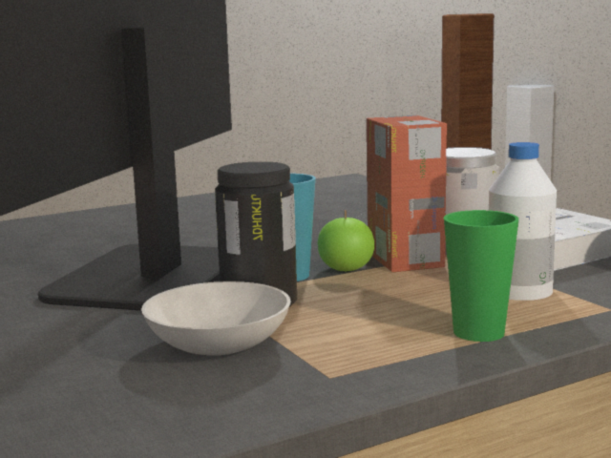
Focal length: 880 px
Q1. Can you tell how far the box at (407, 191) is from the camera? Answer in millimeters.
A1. about 988 mm

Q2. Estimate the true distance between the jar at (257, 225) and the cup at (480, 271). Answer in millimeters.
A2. about 218 mm

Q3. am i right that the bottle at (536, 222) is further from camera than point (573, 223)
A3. nope

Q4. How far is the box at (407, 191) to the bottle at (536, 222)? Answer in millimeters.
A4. about 163 mm

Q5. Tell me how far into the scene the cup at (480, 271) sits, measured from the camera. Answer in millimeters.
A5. about 768 mm

